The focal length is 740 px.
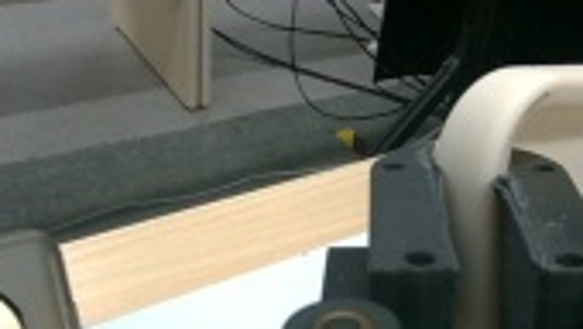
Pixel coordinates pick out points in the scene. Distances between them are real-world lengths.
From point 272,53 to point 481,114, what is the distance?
2133 mm

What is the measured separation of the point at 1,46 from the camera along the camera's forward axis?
2.166 meters

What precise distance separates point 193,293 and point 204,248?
67 mm

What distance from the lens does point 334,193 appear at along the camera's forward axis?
0.565 metres

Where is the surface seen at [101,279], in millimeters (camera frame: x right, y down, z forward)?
(-115, 71, 481)

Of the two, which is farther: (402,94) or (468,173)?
(402,94)

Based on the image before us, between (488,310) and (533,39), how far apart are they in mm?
1500

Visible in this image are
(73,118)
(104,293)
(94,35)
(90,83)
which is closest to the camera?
(104,293)

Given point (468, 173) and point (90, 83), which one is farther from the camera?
point (90, 83)

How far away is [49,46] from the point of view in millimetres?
2186

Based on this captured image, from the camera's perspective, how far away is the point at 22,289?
25.2 centimetres

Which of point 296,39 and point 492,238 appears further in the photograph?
point 296,39

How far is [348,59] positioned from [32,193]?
0.985m

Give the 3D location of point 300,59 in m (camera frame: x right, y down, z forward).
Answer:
(0.031, -0.304, 2.174)

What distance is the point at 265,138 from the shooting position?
1842 mm

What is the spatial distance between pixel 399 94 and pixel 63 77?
881 mm

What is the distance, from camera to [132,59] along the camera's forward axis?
2.153m

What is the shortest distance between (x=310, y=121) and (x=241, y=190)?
34.7 cm

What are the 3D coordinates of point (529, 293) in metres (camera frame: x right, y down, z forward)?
(0.026, 0.014, 0.078)

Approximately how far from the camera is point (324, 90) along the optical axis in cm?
205.5

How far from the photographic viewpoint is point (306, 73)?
6.908ft

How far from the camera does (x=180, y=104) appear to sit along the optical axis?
1952 millimetres

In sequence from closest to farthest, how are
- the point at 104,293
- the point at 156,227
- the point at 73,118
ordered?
the point at 104,293, the point at 156,227, the point at 73,118
